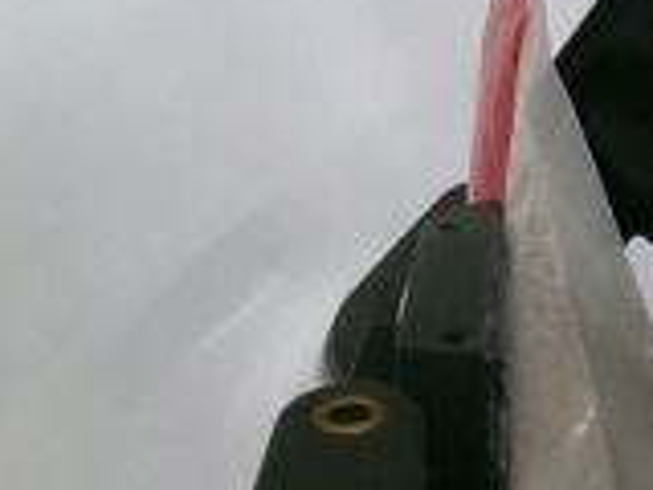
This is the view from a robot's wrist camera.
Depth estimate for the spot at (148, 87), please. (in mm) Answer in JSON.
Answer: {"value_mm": 329}
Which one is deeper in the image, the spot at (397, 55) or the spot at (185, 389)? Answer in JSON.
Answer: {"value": "spot at (397, 55)"}
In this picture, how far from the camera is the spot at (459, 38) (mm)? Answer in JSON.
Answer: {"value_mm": 360}
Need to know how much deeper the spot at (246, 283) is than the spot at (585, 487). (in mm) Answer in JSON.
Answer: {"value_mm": 233}
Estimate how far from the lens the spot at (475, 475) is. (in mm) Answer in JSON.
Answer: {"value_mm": 78}
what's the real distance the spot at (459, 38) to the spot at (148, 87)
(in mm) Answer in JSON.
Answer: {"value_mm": 122}
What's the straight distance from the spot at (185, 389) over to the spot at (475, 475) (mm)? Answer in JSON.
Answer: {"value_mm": 221}
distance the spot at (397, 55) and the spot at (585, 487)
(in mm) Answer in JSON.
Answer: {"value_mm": 294}
